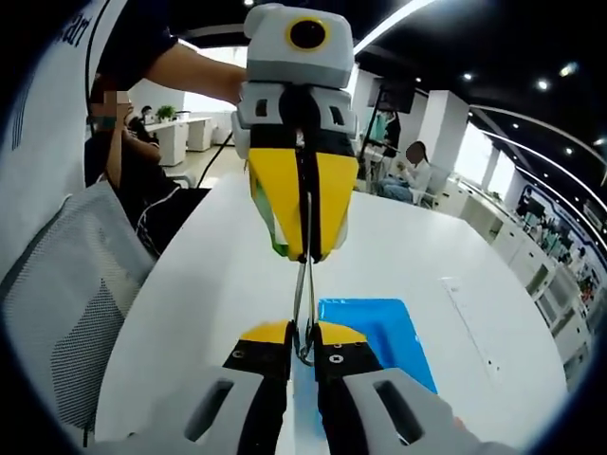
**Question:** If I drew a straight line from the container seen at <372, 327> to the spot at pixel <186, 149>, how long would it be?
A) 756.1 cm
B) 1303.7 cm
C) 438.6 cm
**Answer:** C) 438.6 cm

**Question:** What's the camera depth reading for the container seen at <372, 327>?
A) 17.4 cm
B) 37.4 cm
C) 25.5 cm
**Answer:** C) 25.5 cm

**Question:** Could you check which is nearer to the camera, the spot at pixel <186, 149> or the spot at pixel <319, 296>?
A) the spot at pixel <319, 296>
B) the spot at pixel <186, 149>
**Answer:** A) the spot at pixel <319, 296>

